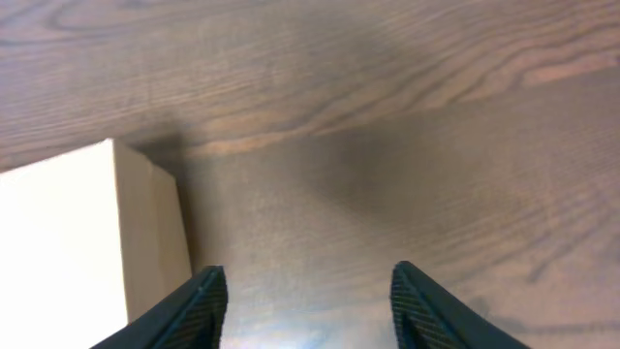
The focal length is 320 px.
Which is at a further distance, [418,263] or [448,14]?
[448,14]

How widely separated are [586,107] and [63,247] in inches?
18.24

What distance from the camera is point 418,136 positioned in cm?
31.5

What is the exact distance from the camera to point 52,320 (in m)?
0.185

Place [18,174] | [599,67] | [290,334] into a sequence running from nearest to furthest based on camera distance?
1. [18,174]
2. [290,334]
3. [599,67]

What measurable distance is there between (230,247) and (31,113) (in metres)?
0.293

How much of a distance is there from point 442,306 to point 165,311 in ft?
0.187

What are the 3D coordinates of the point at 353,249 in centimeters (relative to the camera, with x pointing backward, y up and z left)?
(-28.6, -7.0, -4.2)

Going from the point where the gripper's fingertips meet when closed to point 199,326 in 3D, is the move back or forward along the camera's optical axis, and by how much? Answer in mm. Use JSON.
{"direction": "back", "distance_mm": 18}

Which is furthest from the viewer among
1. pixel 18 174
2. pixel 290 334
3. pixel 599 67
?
pixel 599 67

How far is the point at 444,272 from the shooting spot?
0.273 meters

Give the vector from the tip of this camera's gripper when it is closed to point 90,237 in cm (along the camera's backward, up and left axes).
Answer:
(-10.6, -0.6, 13.9)

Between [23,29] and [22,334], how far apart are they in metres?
0.412

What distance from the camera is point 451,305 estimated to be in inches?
2.56

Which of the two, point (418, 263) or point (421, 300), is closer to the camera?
point (421, 300)

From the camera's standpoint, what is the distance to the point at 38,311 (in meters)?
0.188

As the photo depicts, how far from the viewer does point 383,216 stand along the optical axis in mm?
293

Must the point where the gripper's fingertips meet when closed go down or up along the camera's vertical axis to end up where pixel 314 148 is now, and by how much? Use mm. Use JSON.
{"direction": "up", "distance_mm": 59}

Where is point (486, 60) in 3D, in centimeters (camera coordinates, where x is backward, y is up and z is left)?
(-33.6, 12.1, -19.4)

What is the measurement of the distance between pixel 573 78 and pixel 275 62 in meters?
0.315

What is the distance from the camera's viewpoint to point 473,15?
0.357 metres

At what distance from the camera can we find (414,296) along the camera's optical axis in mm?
73

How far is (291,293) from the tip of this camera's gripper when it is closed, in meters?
0.198

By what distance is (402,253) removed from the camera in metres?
0.281

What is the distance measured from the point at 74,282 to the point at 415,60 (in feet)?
1.175

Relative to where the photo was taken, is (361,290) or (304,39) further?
(304,39)

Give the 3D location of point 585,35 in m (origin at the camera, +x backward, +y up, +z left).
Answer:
(-0.337, 0.148, -0.300)
